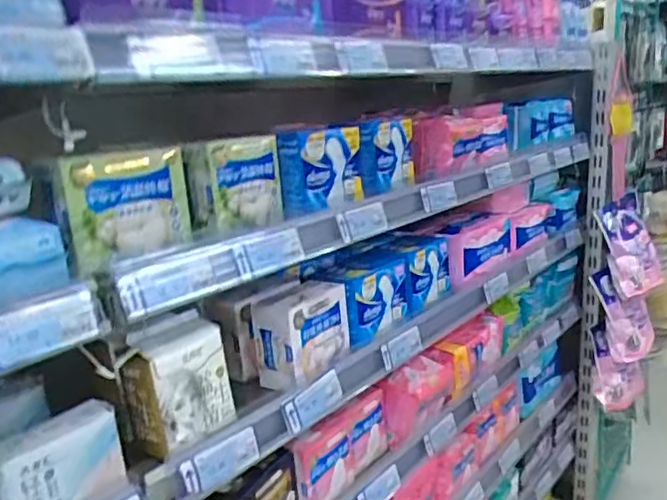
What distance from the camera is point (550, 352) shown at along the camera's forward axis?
143.3 cm

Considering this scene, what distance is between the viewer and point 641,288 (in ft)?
4.619

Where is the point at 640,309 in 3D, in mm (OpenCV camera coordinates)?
(760, 147, 1457)

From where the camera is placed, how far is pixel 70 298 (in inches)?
19.51

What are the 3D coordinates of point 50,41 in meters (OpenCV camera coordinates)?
(-0.209, -0.154, 0.463)

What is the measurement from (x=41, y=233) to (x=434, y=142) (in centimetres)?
58.1

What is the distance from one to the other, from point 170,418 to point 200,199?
0.736 feet

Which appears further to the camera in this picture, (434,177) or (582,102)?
(582,102)

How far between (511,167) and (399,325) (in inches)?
16.21

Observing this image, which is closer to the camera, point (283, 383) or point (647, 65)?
point (283, 383)

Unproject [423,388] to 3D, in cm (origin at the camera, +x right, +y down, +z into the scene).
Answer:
(14.2, 22.0, 95.2)

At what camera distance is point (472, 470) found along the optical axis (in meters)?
1.180

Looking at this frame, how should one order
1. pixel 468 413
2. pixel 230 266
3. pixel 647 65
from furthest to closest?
pixel 647 65 > pixel 468 413 > pixel 230 266

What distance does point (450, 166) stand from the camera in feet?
3.046

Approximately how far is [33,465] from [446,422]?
2.320 feet

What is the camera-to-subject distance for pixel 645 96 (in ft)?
5.104

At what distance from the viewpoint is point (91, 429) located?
21.35 inches

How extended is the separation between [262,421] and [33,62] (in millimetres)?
428

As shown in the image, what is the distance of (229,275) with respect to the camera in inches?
24.07

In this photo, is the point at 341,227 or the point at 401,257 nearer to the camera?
the point at 341,227

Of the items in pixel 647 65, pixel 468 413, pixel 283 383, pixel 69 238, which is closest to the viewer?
pixel 69 238

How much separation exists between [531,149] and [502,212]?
13.3cm

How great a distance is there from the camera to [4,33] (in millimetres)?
442
